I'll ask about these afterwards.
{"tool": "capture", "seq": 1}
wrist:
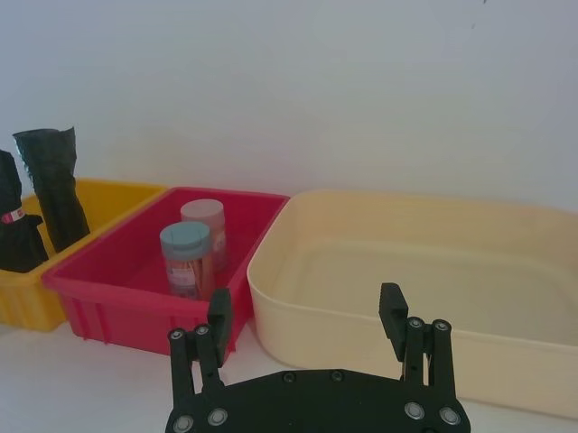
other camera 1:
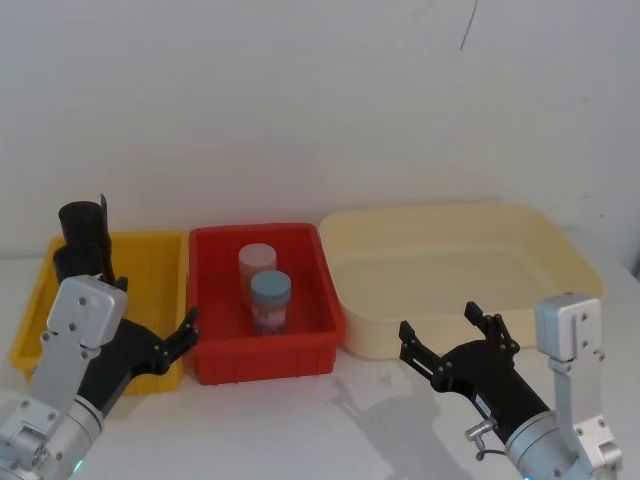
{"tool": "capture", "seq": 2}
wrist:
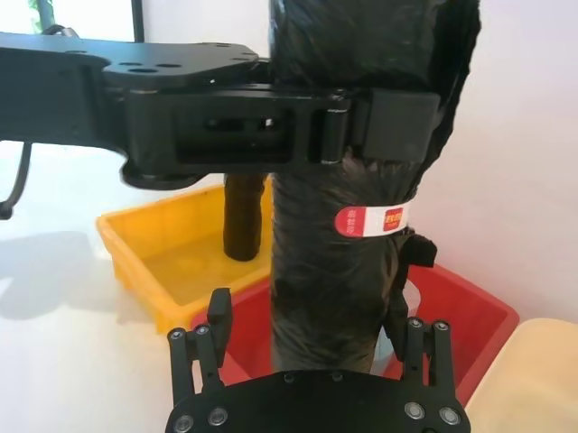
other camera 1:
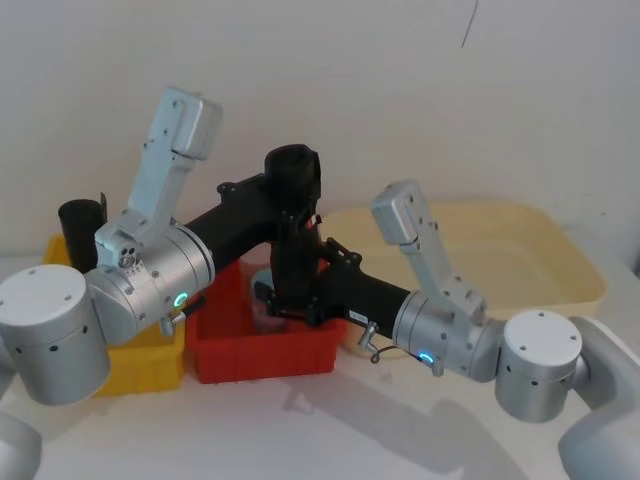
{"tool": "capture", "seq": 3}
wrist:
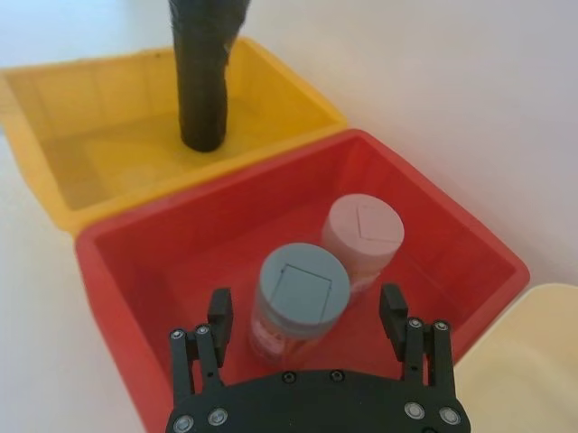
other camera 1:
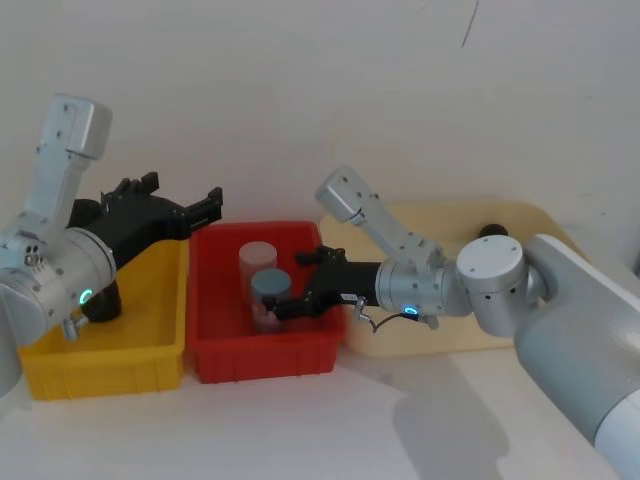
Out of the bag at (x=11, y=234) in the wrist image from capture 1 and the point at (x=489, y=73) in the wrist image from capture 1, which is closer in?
It's the bag at (x=11, y=234) in the wrist image from capture 1.

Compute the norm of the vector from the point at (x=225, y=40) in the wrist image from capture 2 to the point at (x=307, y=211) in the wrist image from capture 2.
approx 22.0 in

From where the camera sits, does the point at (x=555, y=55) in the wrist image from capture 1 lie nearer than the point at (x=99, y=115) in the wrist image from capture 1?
yep

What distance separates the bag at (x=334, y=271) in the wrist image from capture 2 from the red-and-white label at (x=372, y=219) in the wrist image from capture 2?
Just about 0.9 in.

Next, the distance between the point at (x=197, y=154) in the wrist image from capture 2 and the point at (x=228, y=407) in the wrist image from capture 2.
2.8 in

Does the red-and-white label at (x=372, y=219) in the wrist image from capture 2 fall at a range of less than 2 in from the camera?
nope

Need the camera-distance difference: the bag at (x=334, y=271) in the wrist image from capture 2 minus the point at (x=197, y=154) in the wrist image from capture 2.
Roughly 1.4 in farther from the camera.

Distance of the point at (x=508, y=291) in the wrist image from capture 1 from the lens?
15.9 in from the camera.

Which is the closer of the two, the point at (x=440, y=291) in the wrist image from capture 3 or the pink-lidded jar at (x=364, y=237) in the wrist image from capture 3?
The pink-lidded jar at (x=364, y=237) in the wrist image from capture 3 is nearer.

